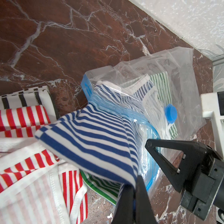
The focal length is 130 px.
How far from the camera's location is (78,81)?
0.25m

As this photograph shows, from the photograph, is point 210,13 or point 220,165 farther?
point 210,13

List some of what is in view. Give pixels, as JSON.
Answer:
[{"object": "vacuum bag", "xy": [178, 63]}]

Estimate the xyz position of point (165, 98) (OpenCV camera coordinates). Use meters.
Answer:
(0.157, -0.037, 0.342)

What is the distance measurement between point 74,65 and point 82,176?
182mm

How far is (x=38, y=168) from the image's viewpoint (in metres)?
0.17

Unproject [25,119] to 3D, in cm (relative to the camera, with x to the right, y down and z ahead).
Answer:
(-10.4, 0.9, 17.7)

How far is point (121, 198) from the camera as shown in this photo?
7.2 cm

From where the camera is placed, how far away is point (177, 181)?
164 mm

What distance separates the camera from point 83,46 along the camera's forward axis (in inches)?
10.00

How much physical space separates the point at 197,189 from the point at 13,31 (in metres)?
0.32

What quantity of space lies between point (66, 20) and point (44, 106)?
0.15 m

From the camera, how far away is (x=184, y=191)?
140 mm

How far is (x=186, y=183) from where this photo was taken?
5.98 inches

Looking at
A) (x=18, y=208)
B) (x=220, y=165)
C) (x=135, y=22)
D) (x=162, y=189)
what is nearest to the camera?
(x=220, y=165)

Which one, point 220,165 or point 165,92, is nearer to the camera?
point 220,165

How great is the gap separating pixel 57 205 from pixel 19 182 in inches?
2.56

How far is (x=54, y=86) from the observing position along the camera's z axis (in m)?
0.23
